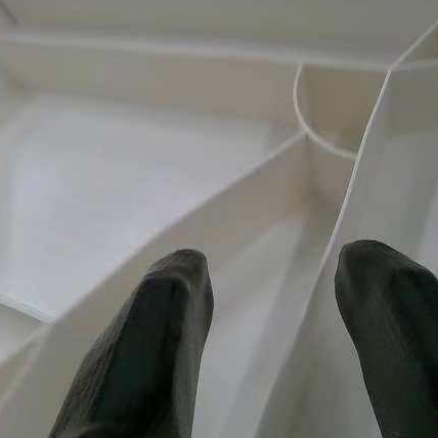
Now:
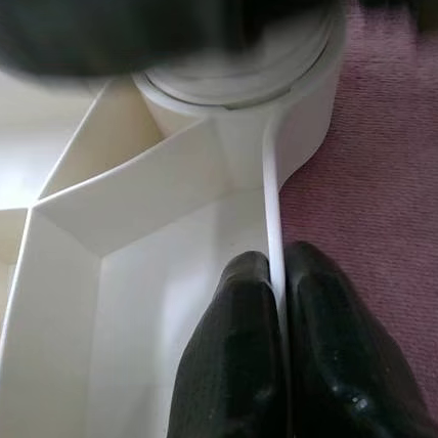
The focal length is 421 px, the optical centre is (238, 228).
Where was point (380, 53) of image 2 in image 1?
out of view
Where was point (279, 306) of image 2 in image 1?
on the gripper
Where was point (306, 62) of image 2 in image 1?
out of view
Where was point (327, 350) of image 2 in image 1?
on the gripper
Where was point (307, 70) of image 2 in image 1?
out of view
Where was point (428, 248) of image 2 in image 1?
out of view
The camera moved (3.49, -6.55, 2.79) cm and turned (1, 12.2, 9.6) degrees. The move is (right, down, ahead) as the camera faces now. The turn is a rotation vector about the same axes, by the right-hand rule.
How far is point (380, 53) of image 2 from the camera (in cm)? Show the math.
Match in image 1: out of view, so can't triangulate
Depth ≈ 17.0 cm
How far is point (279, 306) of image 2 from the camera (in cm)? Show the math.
Match in image 1: it moves with the camera, so can't triangulate
Depth ≈ 7.6 cm
